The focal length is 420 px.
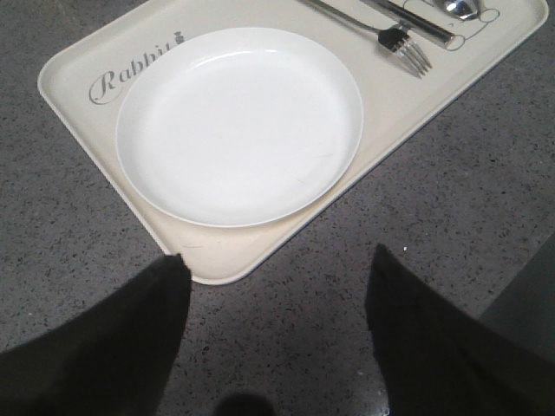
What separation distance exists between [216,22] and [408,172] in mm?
230

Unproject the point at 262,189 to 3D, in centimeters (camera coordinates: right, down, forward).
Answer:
(-1.1, 0.0, 30.4)

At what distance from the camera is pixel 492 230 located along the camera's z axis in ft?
0.921

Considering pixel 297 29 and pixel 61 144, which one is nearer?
pixel 61 144

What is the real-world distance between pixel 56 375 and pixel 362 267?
229 mm

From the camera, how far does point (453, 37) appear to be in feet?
1.190

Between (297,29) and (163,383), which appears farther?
(297,29)

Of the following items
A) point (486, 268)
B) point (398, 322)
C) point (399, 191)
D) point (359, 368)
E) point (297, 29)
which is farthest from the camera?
point (297, 29)

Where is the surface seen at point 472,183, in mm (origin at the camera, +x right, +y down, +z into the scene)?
(135, -4, 299)

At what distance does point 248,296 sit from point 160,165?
0.403ft

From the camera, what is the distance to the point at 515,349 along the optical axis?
7.3 centimetres

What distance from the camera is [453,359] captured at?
0.075 m

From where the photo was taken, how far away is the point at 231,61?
1.202ft

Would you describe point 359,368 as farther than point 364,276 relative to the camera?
No

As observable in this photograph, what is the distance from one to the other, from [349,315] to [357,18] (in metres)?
0.266

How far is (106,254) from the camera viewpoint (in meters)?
0.294

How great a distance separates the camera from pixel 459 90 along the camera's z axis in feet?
1.088

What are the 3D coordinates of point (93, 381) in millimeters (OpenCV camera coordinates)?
(-32, 33, 73)

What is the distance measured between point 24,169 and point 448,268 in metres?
0.319

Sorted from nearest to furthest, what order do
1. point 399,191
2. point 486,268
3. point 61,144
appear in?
1. point 486,268
2. point 399,191
3. point 61,144

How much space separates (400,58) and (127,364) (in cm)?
33.6

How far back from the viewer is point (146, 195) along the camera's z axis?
0.294 m

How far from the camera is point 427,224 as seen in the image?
28.6 cm
